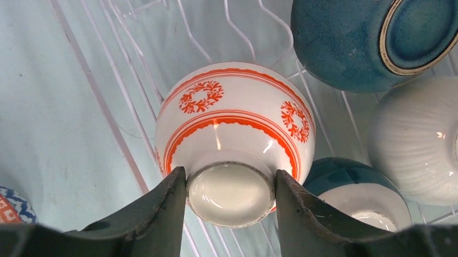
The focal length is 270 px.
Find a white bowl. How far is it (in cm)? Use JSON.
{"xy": [436, 138], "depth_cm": 20.3}
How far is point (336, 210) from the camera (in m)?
0.086
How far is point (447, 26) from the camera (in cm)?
16.8
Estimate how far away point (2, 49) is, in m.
0.265
